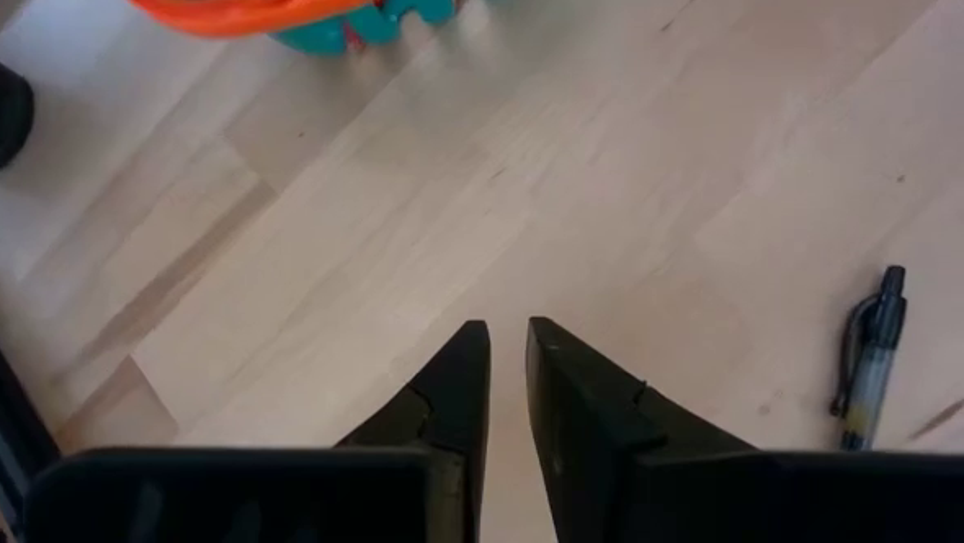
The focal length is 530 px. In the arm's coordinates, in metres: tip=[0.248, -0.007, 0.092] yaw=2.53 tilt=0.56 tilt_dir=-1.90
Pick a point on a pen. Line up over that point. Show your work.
Pen: at (868, 345)
Spot straight below the gripper: (519, 351)
Offset right in the picture ≈ 0.119 m
Offset up in the picture ≈ 0.001 m
Picture right, in the arm's axes = (cos(yaw), sin(yaw)) = (cos(2.53), sin(2.53)) = (-0.819, 0.574)
Picture up, in the arm's axes = (-sin(yaw), cos(yaw)) = (-0.574, -0.819)
Move = offset right × picture right + offset up × picture up = 0.119 × (-0.819, 0.574) + 0.001 × (-0.574, -0.819) = (-0.098, 0.067) m
New position = tip + move = (0.248, -0.007) + (-0.098, 0.067) = (0.150, 0.060) m
Distance to move = √((-0.098)² + 0.067²) = 0.119 m
Lined up before moving (within 0.02 m)? 0.119 ≥ 0.02, so no
